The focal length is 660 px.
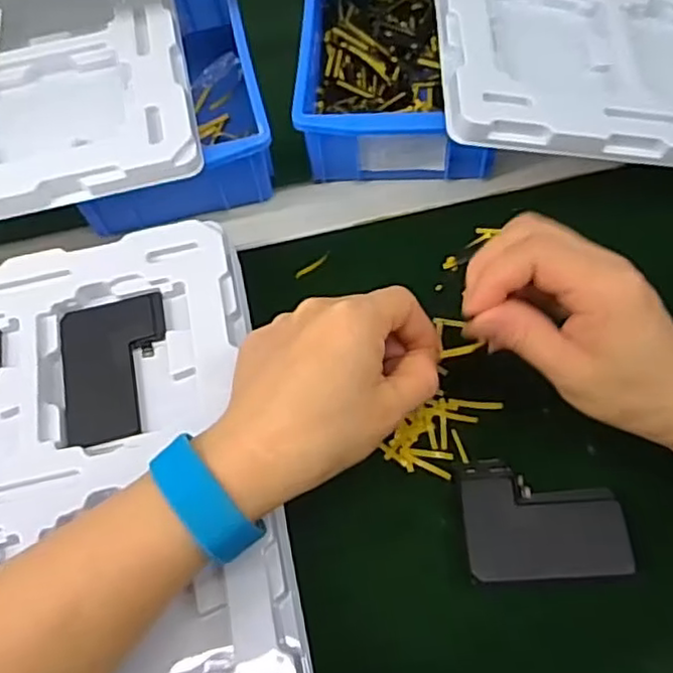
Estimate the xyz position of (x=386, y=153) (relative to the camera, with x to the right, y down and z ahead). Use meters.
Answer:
(0.032, -0.119, 0.430)

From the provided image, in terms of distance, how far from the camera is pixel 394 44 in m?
0.489

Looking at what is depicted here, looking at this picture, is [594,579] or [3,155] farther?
[3,155]

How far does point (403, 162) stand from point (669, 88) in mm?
166

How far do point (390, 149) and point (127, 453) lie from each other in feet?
0.810

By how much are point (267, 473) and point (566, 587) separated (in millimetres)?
172

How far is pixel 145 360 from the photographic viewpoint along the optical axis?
1.188 feet

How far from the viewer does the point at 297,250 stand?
43.0 centimetres

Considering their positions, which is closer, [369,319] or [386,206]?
[369,319]

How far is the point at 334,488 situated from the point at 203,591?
9.1cm

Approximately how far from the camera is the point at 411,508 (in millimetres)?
358

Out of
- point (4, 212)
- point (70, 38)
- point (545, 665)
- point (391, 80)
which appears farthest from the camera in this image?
point (391, 80)

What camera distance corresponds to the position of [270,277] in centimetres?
42.2

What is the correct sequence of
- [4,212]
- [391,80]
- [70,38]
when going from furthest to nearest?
1. [391,80]
2. [70,38]
3. [4,212]

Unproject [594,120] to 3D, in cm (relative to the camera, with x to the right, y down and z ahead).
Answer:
(14.7, -12.3, 37.8)

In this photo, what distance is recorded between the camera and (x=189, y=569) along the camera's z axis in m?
0.252

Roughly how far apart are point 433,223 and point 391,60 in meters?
0.136

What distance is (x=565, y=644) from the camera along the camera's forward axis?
32.1cm

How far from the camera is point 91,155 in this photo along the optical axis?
1.251 ft

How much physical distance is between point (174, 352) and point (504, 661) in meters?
0.230

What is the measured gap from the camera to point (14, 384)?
0.354m

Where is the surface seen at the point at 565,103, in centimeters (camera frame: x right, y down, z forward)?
(13.1, -13.3, 37.8)

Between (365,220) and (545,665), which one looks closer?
(545,665)
